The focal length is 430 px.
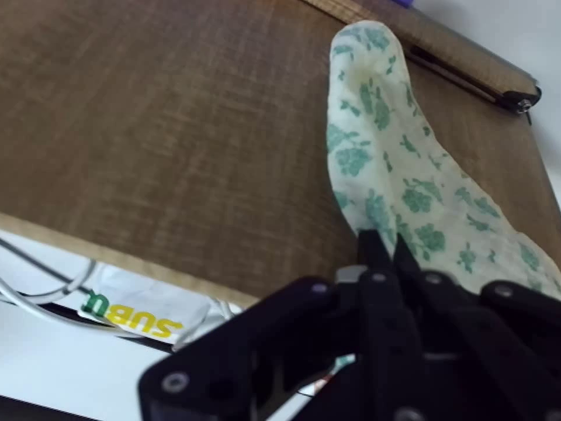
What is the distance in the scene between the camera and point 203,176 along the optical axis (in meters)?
0.167

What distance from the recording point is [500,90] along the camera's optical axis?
0.315 metres

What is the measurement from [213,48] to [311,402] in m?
0.180

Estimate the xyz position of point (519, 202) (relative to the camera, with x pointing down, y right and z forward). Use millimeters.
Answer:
(-5, 148, 258)

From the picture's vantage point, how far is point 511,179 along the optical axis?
270mm

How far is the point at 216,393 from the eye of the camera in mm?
87

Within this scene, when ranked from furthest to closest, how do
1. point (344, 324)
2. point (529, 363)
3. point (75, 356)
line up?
point (75, 356) → point (344, 324) → point (529, 363)

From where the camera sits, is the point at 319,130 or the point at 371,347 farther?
the point at 319,130

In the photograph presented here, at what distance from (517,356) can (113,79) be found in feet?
0.550

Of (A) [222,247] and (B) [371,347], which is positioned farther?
(A) [222,247]

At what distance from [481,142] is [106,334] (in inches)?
16.59

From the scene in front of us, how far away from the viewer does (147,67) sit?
0.187 metres

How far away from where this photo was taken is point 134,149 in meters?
0.161

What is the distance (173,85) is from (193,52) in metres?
0.028

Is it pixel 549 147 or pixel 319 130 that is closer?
pixel 319 130

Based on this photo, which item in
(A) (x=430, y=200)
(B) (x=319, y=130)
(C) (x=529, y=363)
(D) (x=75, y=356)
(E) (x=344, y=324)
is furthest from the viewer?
(D) (x=75, y=356)

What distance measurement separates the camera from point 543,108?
1.225ft

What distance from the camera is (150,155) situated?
0.532ft

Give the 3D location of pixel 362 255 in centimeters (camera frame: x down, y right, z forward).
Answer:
(1.6, 2.9, 15.0)

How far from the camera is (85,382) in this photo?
0.549 m

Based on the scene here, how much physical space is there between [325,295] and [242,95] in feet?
0.395

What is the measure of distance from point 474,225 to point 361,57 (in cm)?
9.2

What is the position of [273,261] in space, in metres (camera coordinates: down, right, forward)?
(0.019, -0.002, 0.157)
